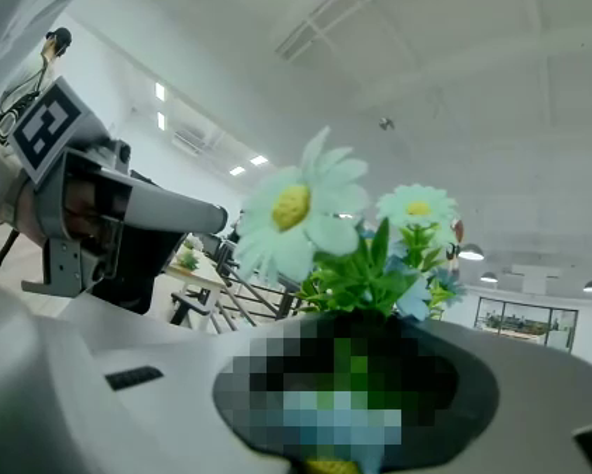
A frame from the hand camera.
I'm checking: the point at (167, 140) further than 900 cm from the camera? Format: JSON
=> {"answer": false}
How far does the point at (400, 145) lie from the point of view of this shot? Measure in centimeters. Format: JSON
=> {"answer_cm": 327.0}
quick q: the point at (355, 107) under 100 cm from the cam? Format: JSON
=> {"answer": false}
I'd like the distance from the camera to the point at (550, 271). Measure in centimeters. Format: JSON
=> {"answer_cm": 300.8}
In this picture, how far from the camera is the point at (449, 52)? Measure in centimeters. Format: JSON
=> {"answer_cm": 137.7}
